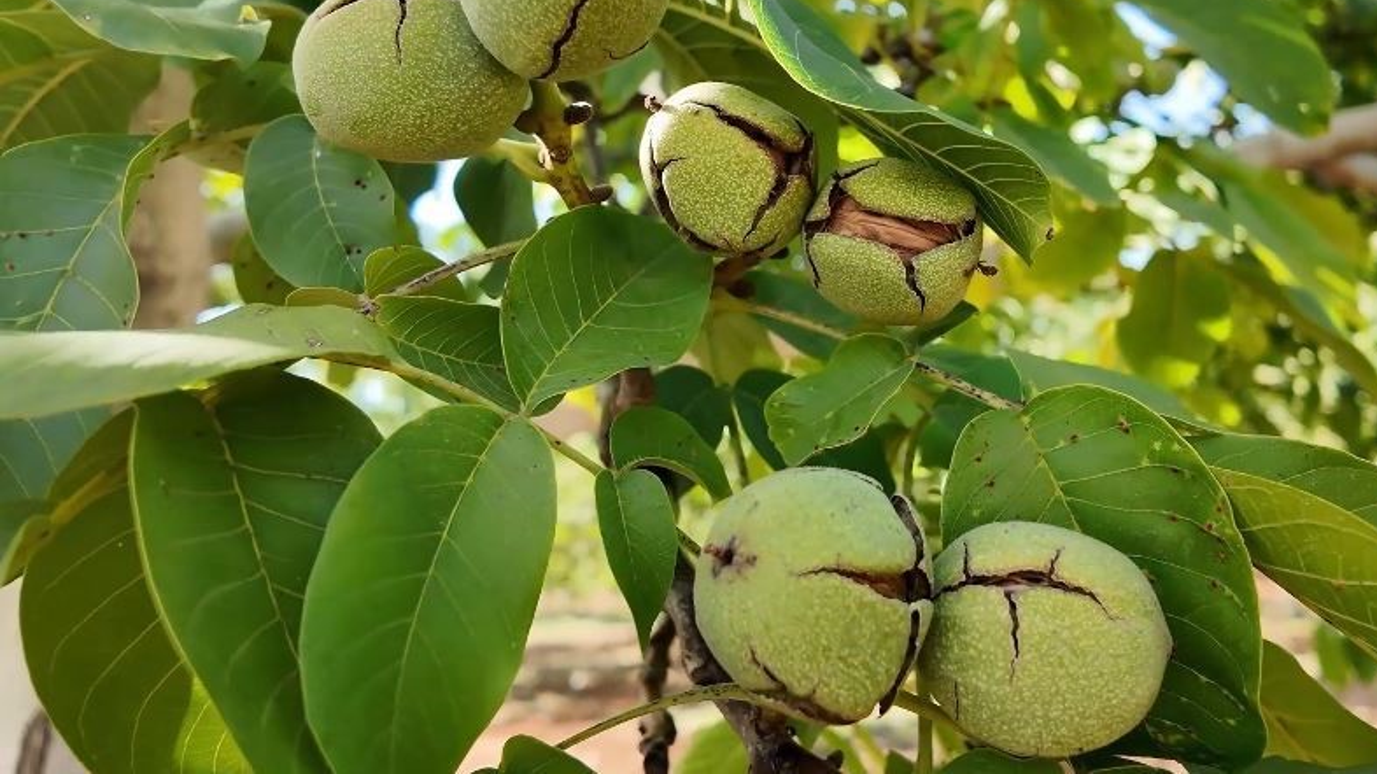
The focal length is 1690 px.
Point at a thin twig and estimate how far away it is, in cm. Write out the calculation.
Pixel: (470, 400)
Opposite edges: (330, 358), (603, 470)
Apparent span = √((603 - 330)² + (470 - 358)²) = 295 px
Real span ≈ 5.5 cm
Distance = focal length × real span / apparent span = 1690 × 5.5 / 295 = 31.5 cm
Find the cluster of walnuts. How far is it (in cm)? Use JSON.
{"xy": [726, 191], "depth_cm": 33.9}
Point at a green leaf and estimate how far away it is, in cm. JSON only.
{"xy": [903, 118], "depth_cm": 31.7}
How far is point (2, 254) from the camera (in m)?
0.34
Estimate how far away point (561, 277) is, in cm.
34.0
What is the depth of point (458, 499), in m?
0.28
